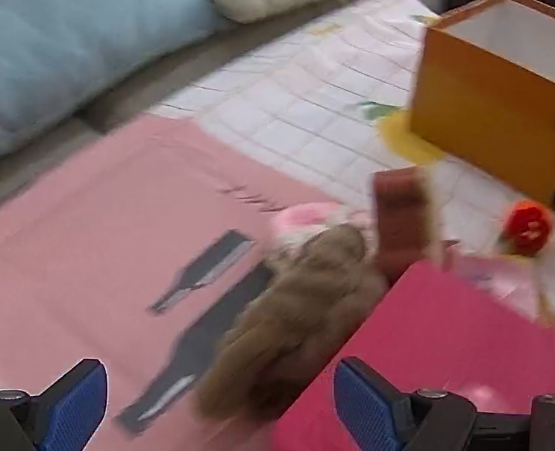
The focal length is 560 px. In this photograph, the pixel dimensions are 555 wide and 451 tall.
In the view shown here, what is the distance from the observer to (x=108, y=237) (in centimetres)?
42.1

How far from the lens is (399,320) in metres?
0.227

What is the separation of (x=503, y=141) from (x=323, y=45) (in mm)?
278

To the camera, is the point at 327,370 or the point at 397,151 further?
the point at 397,151

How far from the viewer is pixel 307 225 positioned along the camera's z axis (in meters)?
0.398

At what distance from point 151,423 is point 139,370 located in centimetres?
4.0

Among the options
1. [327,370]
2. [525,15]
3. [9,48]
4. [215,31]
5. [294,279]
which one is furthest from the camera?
[215,31]

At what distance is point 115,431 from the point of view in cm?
30.5

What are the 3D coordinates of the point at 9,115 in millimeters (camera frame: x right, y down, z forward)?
(-246, -104, 467)

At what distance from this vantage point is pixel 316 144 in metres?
0.526

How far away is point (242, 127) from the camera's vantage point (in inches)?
21.21

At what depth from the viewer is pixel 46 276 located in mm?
387

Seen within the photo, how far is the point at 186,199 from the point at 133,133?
11.4 centimetres

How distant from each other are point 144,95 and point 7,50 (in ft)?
0.579

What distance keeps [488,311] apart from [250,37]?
57.5 cm

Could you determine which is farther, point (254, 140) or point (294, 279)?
point (254, 140)

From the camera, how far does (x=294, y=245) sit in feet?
1.240

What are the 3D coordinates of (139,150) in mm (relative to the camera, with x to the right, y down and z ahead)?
(-127, -69, 499)

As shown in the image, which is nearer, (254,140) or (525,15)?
(254,140)

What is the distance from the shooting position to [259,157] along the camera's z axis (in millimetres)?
507

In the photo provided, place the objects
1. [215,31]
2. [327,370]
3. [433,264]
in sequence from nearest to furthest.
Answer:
[327,370] → [433,264] → [215,31]

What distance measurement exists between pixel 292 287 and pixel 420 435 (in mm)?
154

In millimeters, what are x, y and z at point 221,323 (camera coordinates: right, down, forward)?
(-37, 66, 370)
